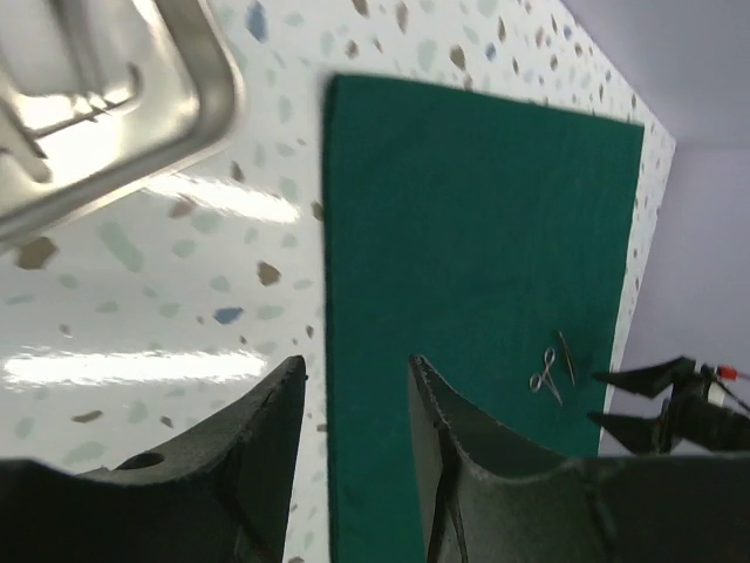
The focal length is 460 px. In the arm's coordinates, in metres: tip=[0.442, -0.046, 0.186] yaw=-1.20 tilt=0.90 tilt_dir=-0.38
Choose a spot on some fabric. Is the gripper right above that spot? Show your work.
Fabric: at (477, 211)
Where the gripper would land: (179, 275)
Error right in the image ~ 0.286 m
Error up in the image ~ 0.026 m
Image right, in the arm's axes = (cos(yaw), sin(yaw)) = (cos(-1.20), sin(-1.20)) = (0.362, -0.932)
Image up, in the arm's axes = (-sin(yaw), cos(yaw)) = (0.932, 0.362)
Move = error right * image right + error up * image up = 0.286 * (0.362, -0.932) + 0.026 * (0.932, 0.362) = (0.128, -0.257) m
Goal = tip + move = (0.442, -0.046) + (0.128, -0.257) = (0.570, -0.303) m
Length of the move = sqrt(0.128**2 + (-0.257)**2) = 0.287 m
Lined up (within 0.02 m)? 0.287 >= 0.02, so no
